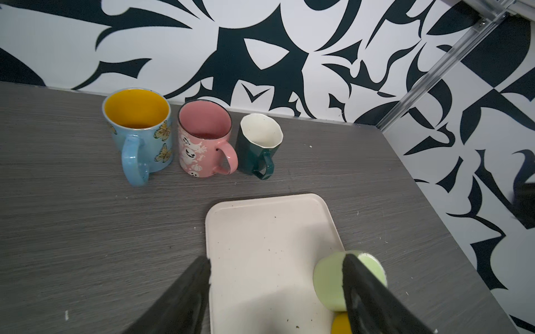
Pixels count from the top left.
Query: If the dark green mug at pixel x=260, y=128 were picked up and set down right beside the handle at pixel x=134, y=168, would it have moved mostly away from the camera or toward the camera?
Result: Toward the camera.
Query: Sharing only one half of the picture, right or left, which half would mostly show the handle?
Result: Left.
Query: In a y-up frame laid over the photo, is the y component of the offset vector from the light green mug at pixel x=327, y=270 toward the pink mug at pixel x=205, y=122 negative or positive?
Result: Positive.
Query: Which side of the gripper, from the camera's view, would an incorrect description put the handle on, right or left?
Result: Right.
Query: Suppose the frame gets spun around a half turn. Would the pink mug at pixel x=205, y=122 then be to the left or right of the light green mug at pixel x=327, y=270?
Result: Right.
